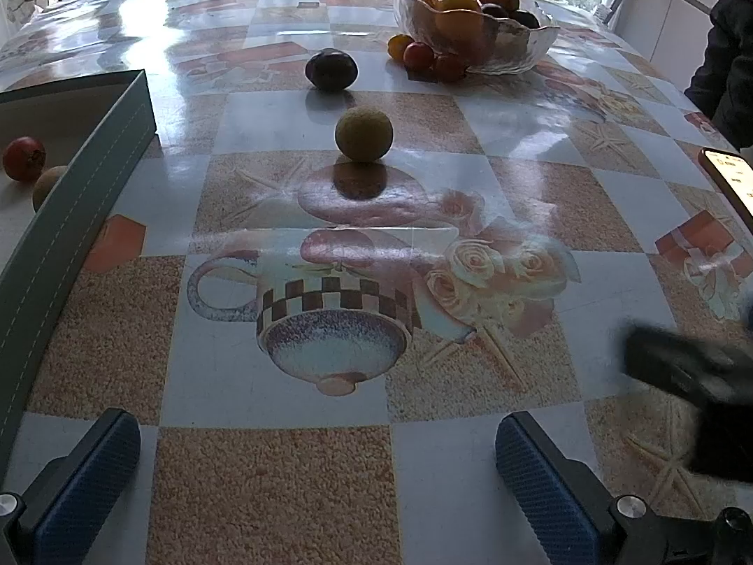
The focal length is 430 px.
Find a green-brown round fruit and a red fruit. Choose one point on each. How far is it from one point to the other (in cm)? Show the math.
Green-brown round fruit: at (363, 133), depth: about 17.1 cm
Red fruit: at (24, 157), depth: about 16.6 cm
Gap across the image: about 16.0 cm
Depth gap = 17.1 - 16.6 = 0.5 cm
Straight-line distance = sqrt(gap across the image^2 + depth gap^2) = sqrt(16.0^2 + 0.5^2) = 16.0 cm
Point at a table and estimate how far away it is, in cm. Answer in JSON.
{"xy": [286, 512], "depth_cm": 10.0}
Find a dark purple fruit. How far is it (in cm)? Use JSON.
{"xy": [330, 70], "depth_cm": 21.4}
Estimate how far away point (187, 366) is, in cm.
12.5
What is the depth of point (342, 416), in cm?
11.6
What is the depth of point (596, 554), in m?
0.054
